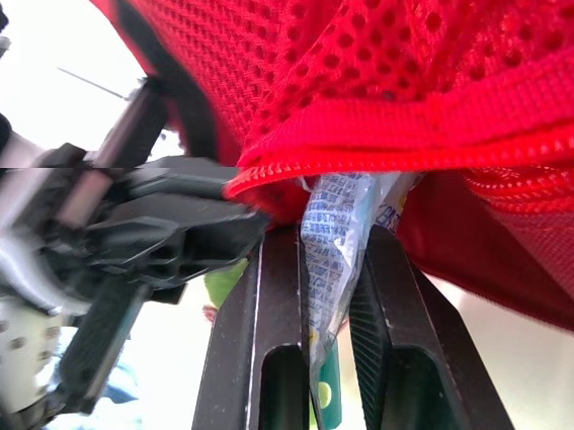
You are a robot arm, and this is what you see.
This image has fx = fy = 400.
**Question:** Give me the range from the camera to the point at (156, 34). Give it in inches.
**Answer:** 5.5 inches

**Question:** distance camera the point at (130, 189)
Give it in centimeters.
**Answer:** 11.6 centimeters

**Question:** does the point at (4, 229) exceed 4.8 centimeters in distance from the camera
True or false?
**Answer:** true

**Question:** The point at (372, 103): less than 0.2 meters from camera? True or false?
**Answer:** true

